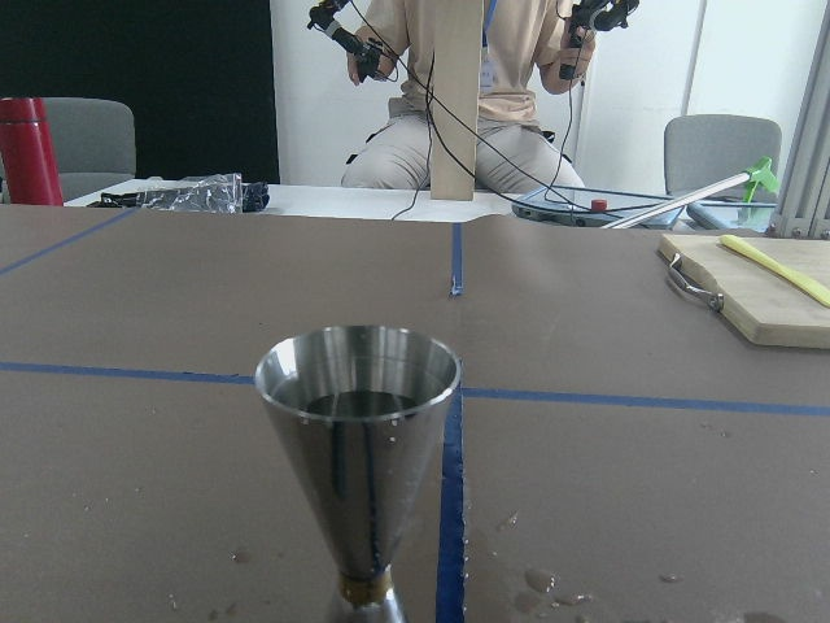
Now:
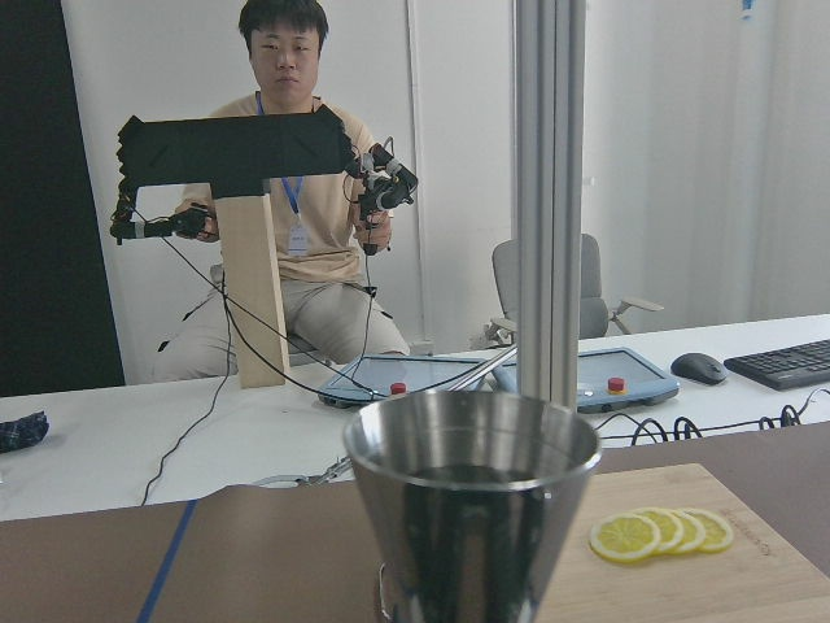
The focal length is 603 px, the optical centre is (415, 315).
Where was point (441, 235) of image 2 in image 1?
[604, 109]
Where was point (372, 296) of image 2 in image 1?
[550, 141]
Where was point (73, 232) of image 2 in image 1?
[250, 64]
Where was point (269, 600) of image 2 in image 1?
[565, 275]
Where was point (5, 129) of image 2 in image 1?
out of view
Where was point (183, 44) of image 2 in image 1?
out of view
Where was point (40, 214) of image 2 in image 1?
[223, 42]
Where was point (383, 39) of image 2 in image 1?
out of view
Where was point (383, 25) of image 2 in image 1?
out of view
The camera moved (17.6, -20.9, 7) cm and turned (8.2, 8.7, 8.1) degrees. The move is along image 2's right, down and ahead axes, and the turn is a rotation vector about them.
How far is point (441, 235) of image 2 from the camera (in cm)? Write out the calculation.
Same point in image 1: (604, 109)
Lens distortion: small
Corrected for the turn = (604, 109) rotated by (-8.2, -8.7, -8.1) degrees = (480, 190)
Parallax in y = 190 - 235 = -45 px
Pixels from centre = 190 - 315 = -125 px
Depth = (focal length * move down - pixels from centre * move ahead) / parallax = (603 * (-20.9) - (-125) * 7) / (-45) = (-12602.7 - (-875)) / (-45) = -11727.7 / (-45) = 260.6 cm
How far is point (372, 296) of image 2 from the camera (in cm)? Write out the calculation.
Same point in image 1: (550, 141)
Lens distortion: small
Corrected for the turn = (550, 141) rotated by (-8.2, -8.7, -8.1) degrees = (435, 224)
Parallax in y = 224 - 296 = -72 px
Pixels from centre = 224 - 315 = -91 px
Depth = (focal length * move down - pixels from centre * move ahead) / parallax = (603 * (-20.9) - (-91) * 7) / (-72) = (-12602.7 - (-637)) / (-72) = -11965.7 / (-72) = 166.2 cm
